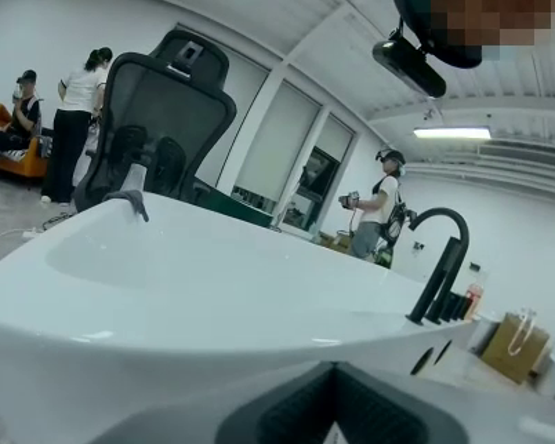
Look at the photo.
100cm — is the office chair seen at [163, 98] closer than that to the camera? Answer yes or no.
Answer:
yes
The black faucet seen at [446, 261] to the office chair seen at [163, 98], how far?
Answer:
98.4cm
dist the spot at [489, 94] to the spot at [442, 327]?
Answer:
283.0cm
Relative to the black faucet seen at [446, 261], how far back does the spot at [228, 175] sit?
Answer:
273.5cm
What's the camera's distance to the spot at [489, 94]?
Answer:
144.9cm
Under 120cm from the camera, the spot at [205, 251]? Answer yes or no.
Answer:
yes
